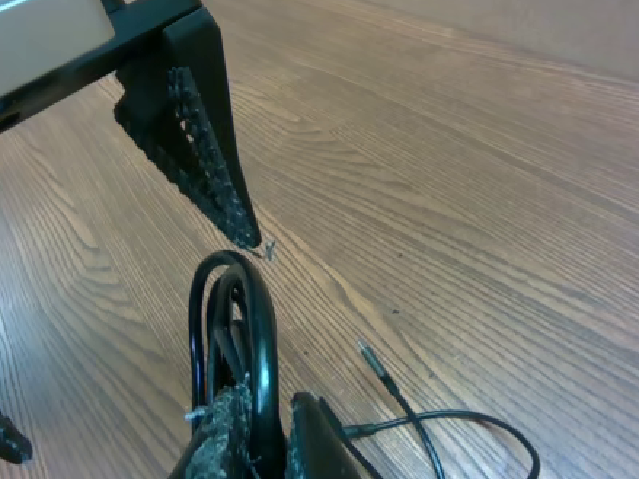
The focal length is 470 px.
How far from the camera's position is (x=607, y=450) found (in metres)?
0.30

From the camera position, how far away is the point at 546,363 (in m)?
0.34

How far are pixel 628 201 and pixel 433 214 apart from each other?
15.8cm

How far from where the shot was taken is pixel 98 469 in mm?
345

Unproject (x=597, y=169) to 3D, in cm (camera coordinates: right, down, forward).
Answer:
(25.0, -6.3, 44.7)

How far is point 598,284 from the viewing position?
14.71 inches

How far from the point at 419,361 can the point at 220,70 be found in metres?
0.28

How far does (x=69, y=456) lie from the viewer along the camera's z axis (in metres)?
0.36

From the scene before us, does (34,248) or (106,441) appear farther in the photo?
(34,248)

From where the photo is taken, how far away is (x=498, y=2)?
58.6 cm

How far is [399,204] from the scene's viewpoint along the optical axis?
46.4 centimetres

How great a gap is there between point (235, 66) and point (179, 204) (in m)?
0.29

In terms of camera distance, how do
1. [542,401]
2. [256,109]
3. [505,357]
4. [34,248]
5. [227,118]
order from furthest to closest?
[256,109], [34,248], [505,357], [542,401], [227,118]

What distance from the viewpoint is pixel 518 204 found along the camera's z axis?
0.44 meters

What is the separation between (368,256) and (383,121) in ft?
0.64

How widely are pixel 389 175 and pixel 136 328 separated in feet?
0.95

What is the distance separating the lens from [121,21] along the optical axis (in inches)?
4.85

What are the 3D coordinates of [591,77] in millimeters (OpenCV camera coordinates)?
(291, -174, 532)

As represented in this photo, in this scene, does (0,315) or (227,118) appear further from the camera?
(0,315)

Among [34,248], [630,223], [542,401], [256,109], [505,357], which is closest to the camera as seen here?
[542,401]

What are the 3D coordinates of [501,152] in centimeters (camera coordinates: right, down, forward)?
(17.9, -8.6, 48.4)

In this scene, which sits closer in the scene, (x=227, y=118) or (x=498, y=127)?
(x=227, y=118)

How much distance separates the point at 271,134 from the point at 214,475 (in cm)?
54.4
